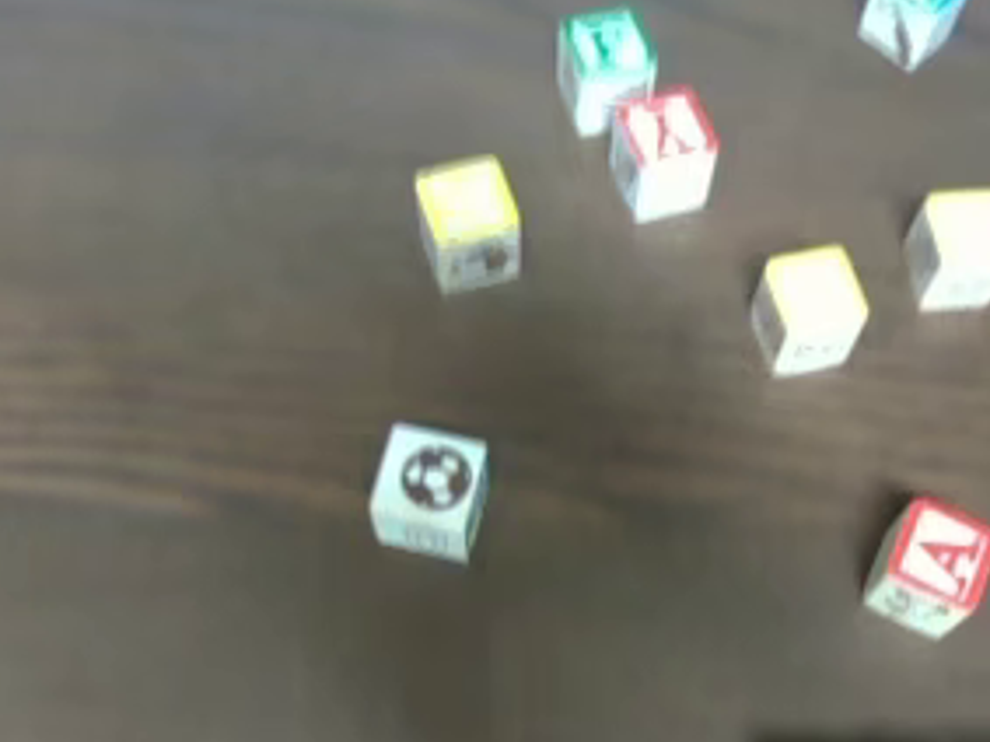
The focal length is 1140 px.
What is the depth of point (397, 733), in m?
0.349
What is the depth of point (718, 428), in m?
0.401
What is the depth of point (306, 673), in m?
0.353
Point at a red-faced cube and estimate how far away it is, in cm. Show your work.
Location: (666, 134)
Opposite edges: (647, 99), (682, 213)
Size in pixels = sqrt((682 - 647)^2 + (213 - 99)^2) = 119 px
Real size ≈ 4.3 cm
Depth = focal length * real size / size in pixels = 1140 * 4.3 / 119 = 41.2 cm
